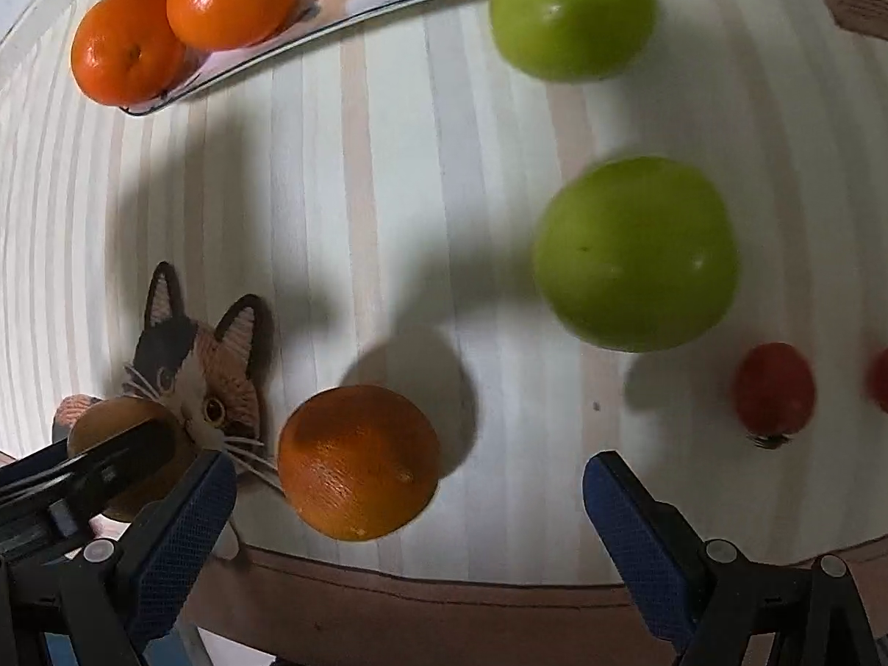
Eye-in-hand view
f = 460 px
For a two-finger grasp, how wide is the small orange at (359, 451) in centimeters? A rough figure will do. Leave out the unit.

5

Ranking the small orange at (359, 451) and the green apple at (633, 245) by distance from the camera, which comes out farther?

small orange

